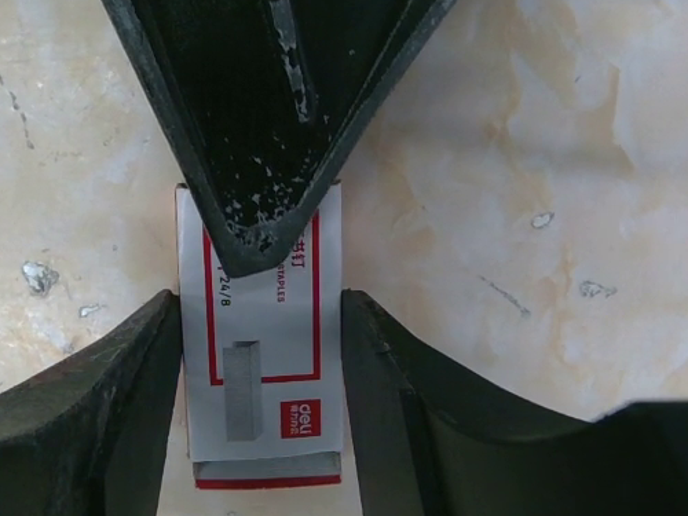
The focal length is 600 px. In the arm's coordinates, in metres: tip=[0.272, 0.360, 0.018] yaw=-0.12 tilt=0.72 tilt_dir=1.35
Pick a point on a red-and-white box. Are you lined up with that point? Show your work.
Red-and-white box: pixel (259, 319)
Where the gripper would land if lowered straight down: (262, 302)
Error right in the image ≈ -0.002 m
Error up in the image ≈ -0.003 m
Image right, in the arm's axes = (cos(yaw), sin(yaw)) = (cos(-0.12), sin(-0.12)) = (0.993, -0.120)
Image up, in the arm's axes = (-sin(yaw), cos(yaw)) = (0.120, 0.993)
Move = error right * image right + error up * image up = -0.002 * (0.993, -0.120) + (-0.003) * (0.120, 0.993) = (-0.002, -0.003) m
Target = tip + move = (0.272, 0.360) + (-0.002, -0.003) = (0.270, 0.357) m
Length of the move = sqrt((-0.002)^2 + (-0.003)^2) = 0.004 m
Lined up (within 0.02 m)? 0.004 < 0.02, so yes
